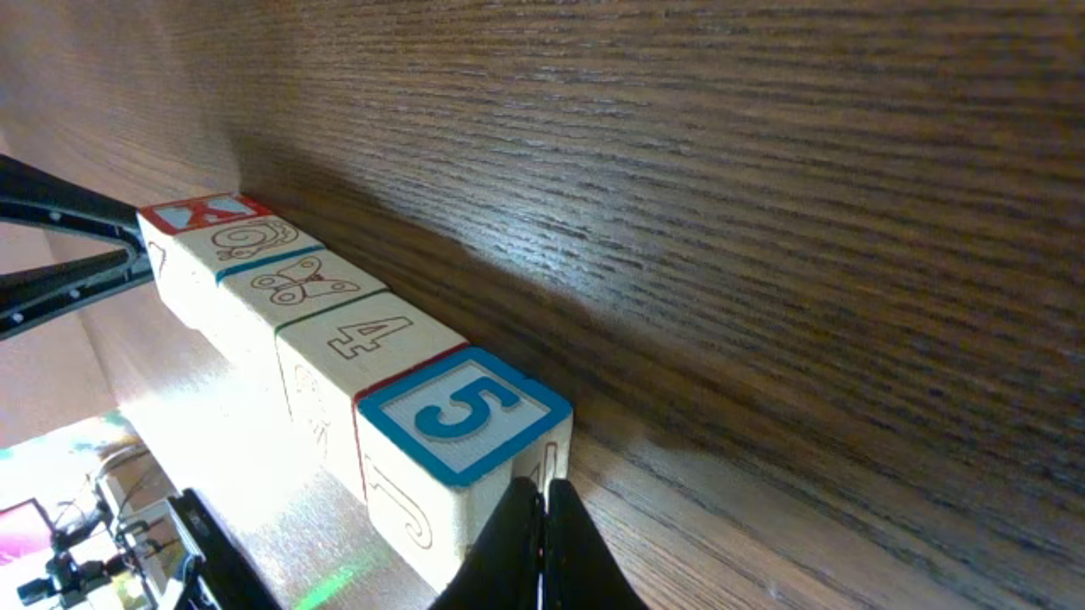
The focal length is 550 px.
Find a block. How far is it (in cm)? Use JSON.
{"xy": [465, 426], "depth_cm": 9.5}
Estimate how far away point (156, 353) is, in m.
0.40
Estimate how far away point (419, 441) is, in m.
0.09
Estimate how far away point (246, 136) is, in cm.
16.5
